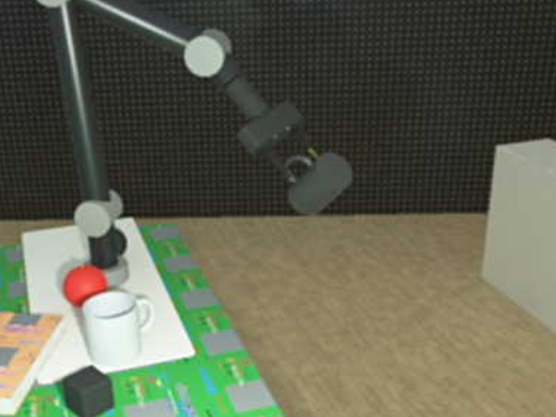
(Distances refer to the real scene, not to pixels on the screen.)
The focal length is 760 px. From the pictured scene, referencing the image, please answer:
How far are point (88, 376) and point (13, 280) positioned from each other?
1.525 ft

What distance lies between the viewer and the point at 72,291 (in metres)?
1.309

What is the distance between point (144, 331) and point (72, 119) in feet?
1.280

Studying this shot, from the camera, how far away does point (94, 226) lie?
4.480ft

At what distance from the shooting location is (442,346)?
2890 millimetres

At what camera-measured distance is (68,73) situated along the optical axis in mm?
1271

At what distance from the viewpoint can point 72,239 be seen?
1.623 meters

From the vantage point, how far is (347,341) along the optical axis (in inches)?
114.75

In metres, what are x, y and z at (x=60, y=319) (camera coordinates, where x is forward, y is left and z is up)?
(1.256, 0.367, -0.188)

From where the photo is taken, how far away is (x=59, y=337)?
125.1cm

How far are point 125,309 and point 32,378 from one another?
0.183 metres

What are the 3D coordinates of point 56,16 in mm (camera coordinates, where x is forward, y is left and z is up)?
(1236, 366, 317)

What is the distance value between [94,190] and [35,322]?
0.259 metres

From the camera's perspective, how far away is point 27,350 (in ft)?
3.836
